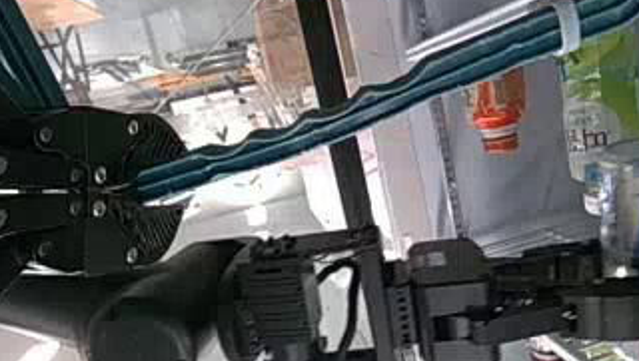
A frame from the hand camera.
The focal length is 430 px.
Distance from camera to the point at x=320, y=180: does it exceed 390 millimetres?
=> Yes.
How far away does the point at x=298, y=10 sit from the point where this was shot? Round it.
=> Approximately 56 centimetres.
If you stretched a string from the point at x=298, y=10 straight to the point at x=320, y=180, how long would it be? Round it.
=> 24 centimetres or so.
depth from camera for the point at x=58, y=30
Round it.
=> I'd estimate 63 centimetres.
